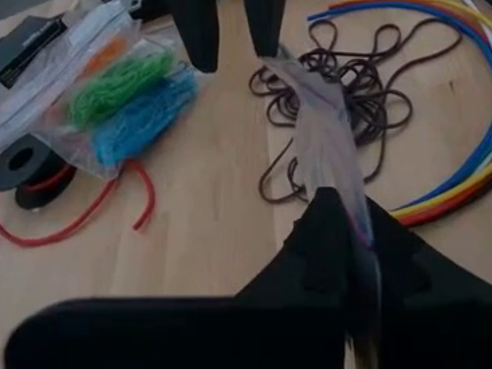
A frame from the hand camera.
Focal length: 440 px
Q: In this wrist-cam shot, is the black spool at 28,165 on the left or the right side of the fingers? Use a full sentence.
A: Relative to my fingers, the black spool at 28,165 is on my left.
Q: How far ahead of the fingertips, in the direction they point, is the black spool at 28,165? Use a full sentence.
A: The forward offset of the black spool at 28,165 from the gripper's fingertips along the approach axis is 0.254 metres.
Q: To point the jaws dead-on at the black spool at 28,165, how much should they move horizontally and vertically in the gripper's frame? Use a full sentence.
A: To center the black spool at 28,165 on the tool axis, the gripper moves 0.261 metres to the left and 0.105 metres down.
